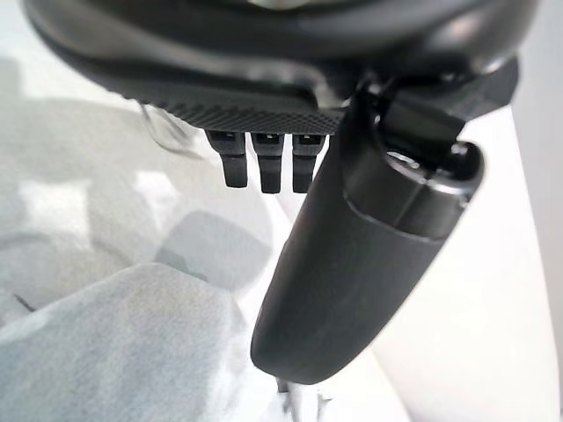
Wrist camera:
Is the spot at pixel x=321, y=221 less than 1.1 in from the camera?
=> No
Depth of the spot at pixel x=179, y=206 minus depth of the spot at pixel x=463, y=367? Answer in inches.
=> Something like -13.3 in.
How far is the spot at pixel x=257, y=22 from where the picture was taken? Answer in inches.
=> The depth is 1.7 in.
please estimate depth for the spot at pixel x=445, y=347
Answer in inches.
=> The spot at pixel x=445, y=347 sits about 22.0 in away.
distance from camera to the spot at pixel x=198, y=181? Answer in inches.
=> It's roughly 10.4 in from the lens.
